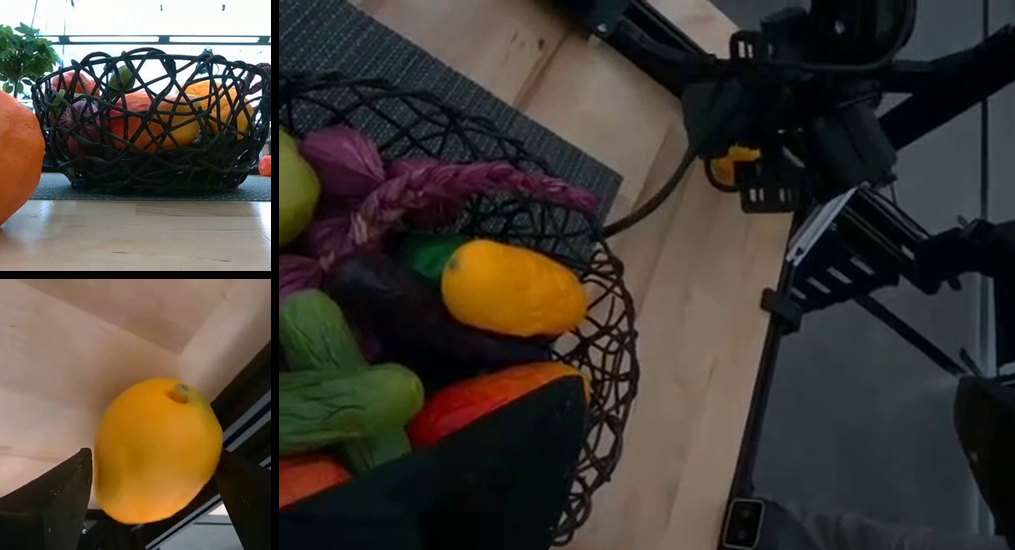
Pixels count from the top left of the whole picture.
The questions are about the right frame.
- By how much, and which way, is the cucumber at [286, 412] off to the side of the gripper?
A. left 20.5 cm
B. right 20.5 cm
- A
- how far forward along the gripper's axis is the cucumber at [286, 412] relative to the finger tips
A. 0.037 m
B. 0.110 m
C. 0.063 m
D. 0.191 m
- B
